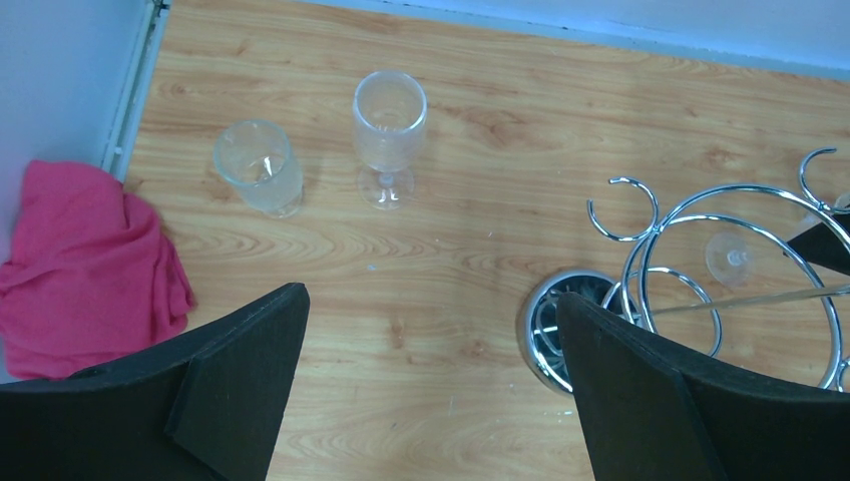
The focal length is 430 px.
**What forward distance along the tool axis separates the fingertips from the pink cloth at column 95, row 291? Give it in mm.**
140 millimetres

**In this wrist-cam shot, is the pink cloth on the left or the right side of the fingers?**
left

